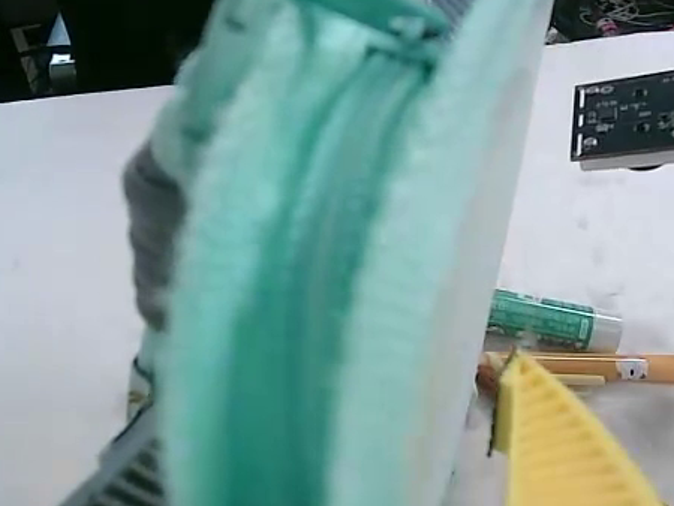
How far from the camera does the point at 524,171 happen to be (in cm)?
41.1

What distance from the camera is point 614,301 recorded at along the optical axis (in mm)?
334

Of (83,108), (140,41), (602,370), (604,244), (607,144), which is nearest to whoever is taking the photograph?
(607,144)

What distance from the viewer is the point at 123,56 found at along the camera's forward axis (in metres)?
0.676

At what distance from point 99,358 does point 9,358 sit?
0.040m

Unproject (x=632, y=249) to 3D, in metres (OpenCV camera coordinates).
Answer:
(0.155, -0.002, 0.361)

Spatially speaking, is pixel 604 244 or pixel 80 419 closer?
pixel 80 419

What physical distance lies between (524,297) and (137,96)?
29.7 centimetres

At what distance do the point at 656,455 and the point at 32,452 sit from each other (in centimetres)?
24.7

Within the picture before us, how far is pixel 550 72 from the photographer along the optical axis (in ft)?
1.637

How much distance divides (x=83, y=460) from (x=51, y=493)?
1.6cm

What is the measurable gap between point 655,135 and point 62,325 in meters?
0.262

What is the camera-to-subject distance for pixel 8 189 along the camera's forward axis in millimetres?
387

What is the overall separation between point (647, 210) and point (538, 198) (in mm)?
59

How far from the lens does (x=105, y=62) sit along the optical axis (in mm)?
688

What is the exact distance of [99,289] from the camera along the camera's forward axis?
332 mm

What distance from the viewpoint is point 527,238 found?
0.366 metres

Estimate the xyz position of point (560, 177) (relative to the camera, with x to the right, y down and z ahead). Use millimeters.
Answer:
(133, -45, 406)

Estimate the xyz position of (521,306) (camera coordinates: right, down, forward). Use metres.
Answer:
(0.084, 0.024, 0.311)

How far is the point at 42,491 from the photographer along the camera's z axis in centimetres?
25.4

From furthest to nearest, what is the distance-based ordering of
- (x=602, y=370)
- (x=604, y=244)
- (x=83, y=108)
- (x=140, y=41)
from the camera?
(x=140, y=41) → (x=83, y=108) → (x=604, y=244) → (x=602, y=370)

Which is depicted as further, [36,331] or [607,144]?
[36,331]

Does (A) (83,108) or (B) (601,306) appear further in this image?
(A) (83,108)
